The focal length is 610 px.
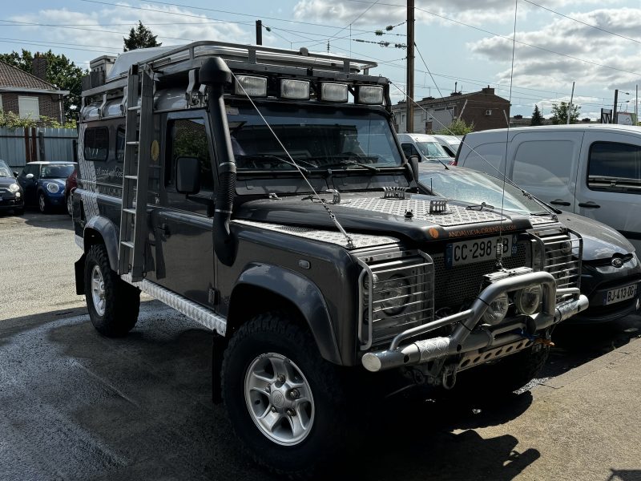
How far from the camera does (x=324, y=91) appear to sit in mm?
4668

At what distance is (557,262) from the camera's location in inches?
158

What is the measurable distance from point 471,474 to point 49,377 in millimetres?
3554

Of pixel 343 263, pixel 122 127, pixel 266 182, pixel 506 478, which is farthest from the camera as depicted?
pixel 122 127

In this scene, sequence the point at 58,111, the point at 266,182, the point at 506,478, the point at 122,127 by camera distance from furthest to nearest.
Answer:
the point at 58,111, the point at 122,127, the point at 266,182, the point at 506,478

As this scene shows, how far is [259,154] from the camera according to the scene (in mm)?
4215

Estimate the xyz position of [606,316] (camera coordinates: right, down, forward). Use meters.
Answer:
(2.80, 0.74, 5.95)

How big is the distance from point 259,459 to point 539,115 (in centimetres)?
6831

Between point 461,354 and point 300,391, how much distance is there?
904 mm

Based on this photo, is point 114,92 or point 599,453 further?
point 114,92

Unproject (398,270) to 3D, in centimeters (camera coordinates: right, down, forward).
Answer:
(39, 15, 305)

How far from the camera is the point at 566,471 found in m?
3.64

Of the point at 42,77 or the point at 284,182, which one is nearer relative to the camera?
the point at 284,182

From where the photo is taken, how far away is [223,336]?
158 inches

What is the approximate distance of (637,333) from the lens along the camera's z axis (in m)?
6.48

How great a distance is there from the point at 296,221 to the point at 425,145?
13929mm

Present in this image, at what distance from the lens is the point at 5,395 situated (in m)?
4.78

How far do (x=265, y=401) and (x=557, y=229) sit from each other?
223 cm

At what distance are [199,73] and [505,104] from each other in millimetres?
57053

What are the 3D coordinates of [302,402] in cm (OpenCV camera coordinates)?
(-10, 90, 338)

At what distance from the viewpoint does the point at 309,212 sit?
147 inches

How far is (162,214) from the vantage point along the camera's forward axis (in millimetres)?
4781

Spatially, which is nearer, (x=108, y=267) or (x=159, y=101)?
(x=159, y=101)
